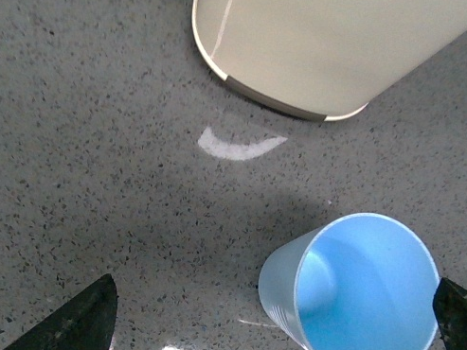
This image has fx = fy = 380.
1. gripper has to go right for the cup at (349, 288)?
yes
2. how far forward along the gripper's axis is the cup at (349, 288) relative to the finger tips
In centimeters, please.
10.6 cm
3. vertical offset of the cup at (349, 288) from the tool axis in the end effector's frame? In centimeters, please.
8.8 cm down
